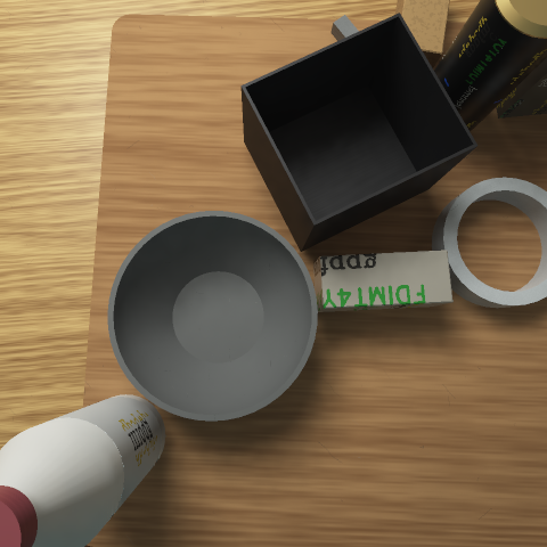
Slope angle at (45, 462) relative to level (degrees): 66
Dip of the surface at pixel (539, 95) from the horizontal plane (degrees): 90
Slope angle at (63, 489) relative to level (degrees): 66
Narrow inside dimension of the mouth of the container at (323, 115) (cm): 9.7
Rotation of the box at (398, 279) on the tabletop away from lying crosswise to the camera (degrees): 3
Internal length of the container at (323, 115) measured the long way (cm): 11.0
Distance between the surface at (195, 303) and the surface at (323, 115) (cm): 18.3
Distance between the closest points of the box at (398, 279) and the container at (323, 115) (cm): 1.4
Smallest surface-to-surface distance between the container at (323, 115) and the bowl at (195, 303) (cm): 1.2
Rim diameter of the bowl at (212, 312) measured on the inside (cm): 13.1
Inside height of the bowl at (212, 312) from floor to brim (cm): 4.9
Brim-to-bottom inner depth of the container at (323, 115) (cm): 8.5
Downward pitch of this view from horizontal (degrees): 81
